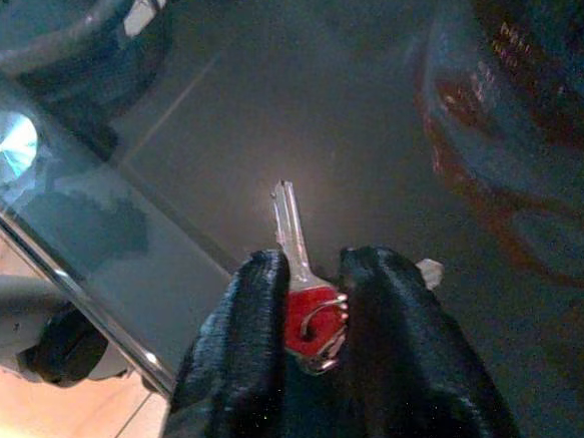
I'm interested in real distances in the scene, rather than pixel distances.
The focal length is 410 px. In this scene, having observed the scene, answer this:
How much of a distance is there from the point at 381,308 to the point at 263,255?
1.16 inches

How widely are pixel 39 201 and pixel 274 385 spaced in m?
0.124

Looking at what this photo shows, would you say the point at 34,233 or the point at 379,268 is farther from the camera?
the point at 34,233

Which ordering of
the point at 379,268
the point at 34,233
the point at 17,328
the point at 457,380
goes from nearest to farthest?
the point at 457,380 < the point at 379,268 < the point at 34,233 < the point at 17,328

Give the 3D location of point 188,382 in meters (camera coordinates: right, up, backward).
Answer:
(-0.016, -0.026, -0.063)

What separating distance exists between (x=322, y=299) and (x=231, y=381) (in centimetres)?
4.2

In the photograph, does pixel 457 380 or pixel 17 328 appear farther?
pixel 17 328

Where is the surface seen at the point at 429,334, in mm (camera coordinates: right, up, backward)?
(23, -19, -67)

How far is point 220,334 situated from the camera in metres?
0.068

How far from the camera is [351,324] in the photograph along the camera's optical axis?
91 millimetres

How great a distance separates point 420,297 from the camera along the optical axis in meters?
0.074

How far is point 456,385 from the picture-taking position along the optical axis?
59mm

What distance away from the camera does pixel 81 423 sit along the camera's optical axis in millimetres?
783

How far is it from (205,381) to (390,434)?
0.102 ft

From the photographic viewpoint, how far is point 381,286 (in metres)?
0.078

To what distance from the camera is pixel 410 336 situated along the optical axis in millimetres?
66

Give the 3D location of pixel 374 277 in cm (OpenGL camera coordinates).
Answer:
(1.7, -1.2, -8.2)

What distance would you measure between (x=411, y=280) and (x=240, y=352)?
0.036m

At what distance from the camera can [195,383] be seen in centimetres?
6.2

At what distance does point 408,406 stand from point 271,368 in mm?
21

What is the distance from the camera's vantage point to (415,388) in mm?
61

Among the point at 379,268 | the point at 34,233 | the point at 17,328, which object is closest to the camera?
the point at 379,268
